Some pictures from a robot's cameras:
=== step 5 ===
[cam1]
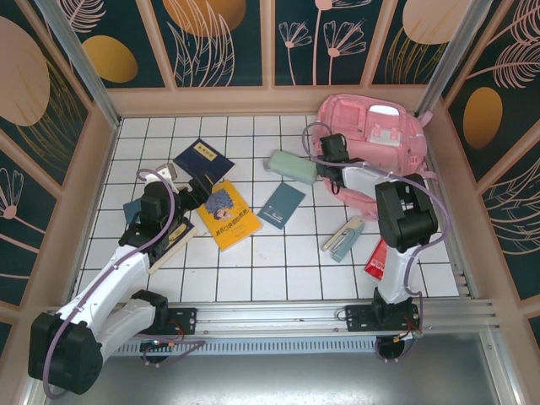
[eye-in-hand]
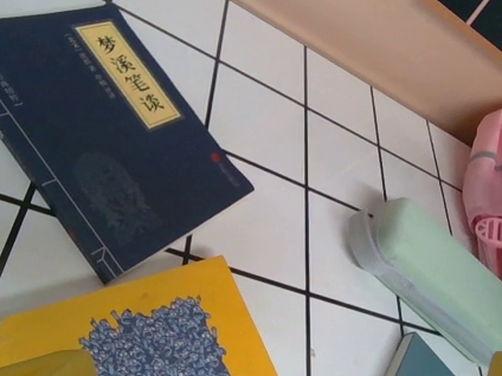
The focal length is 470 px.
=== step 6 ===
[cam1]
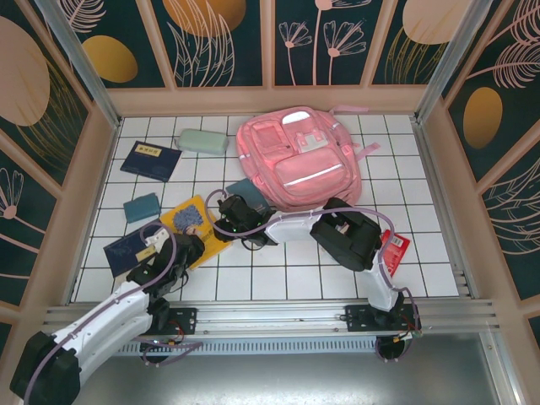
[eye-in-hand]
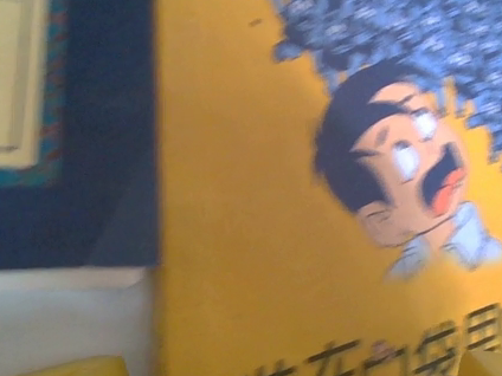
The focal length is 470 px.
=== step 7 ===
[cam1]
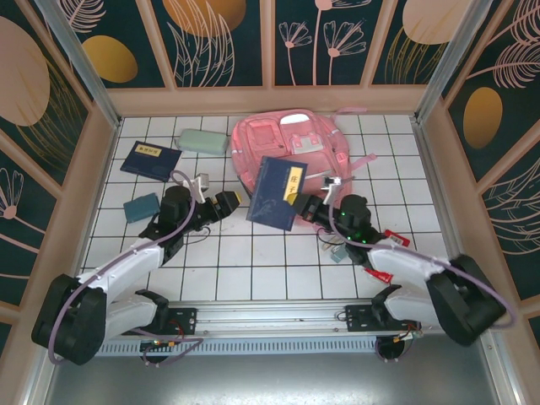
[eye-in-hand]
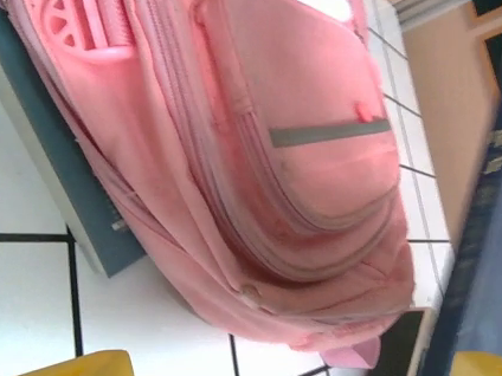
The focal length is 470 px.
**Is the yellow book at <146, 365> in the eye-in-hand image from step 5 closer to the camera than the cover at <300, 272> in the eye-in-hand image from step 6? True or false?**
False.

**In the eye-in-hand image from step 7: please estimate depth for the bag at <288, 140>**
9.4 inches.

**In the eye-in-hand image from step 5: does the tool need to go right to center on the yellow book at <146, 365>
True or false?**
False.

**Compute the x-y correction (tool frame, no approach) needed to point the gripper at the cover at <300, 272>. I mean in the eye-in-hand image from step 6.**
Right: 0.1 inches / up: 0.6 inches.

